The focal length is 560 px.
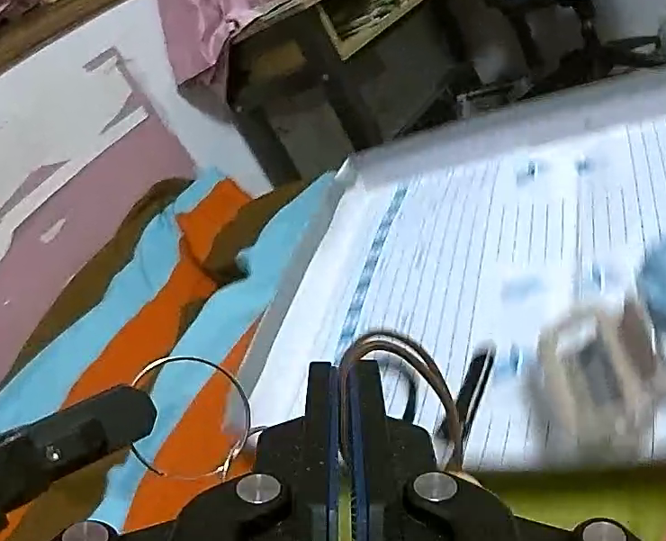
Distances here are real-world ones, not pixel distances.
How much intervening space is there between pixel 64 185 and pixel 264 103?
48.1cm

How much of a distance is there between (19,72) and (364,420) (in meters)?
1.103

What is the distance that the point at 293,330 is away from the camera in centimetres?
34.4

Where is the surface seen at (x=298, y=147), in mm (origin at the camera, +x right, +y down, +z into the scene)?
(-85, -300, 1327)

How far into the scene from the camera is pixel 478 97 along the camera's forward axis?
1.983m

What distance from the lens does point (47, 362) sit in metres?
0.844

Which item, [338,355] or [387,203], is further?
[387,203]

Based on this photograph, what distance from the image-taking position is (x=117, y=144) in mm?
1076

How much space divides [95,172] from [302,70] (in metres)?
0.471

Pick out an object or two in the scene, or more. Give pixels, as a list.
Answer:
- blurred small clear box (598, 367)
- looped cord bracelet (418, 354)

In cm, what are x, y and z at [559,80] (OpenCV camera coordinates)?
(77.9, -64.1, 170.1)

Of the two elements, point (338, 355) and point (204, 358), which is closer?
point (338, 355)

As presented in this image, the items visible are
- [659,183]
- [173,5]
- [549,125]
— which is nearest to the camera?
[659,183]

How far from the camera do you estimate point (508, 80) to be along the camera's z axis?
1980 mm

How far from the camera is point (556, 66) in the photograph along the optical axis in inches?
70.35

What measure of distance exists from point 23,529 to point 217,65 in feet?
3.162

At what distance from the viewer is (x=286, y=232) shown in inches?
27.22

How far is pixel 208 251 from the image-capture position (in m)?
0.880
